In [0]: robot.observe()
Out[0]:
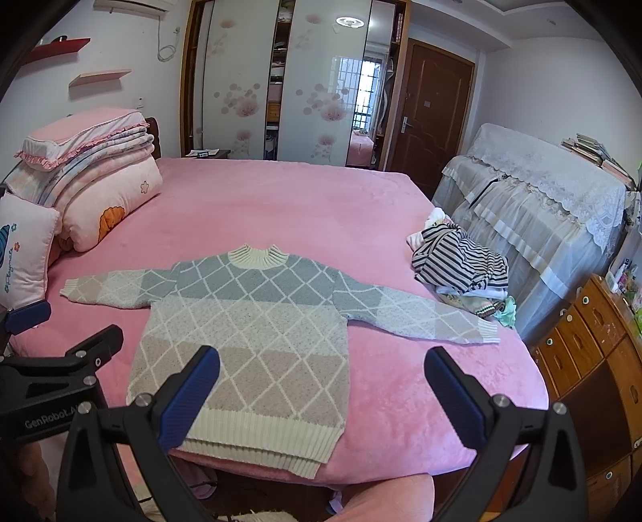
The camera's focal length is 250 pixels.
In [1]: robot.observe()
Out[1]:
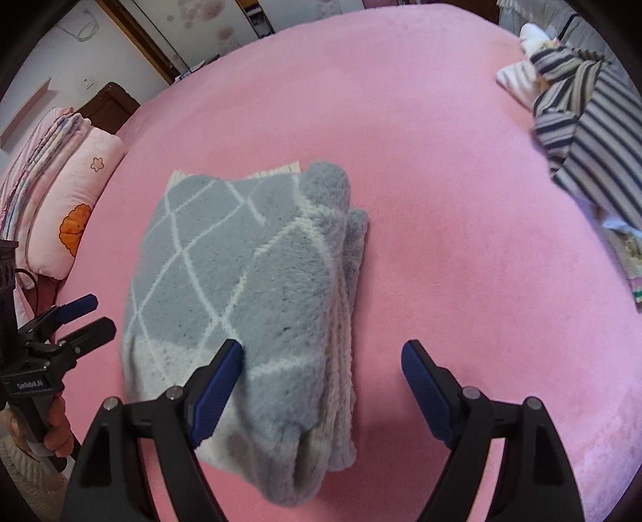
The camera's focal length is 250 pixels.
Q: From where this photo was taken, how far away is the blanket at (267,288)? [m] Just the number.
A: 0.119
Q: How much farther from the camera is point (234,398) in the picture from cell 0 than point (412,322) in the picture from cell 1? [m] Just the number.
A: 0.204
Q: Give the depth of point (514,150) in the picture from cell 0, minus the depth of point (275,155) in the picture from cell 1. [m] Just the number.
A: 0.862
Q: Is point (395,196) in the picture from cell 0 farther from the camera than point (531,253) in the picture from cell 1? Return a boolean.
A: True
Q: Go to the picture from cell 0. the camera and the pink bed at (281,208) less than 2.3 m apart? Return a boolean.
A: True
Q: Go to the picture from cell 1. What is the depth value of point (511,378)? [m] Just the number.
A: 0.119
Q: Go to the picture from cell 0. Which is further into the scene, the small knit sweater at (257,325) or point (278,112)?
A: point (278,112)
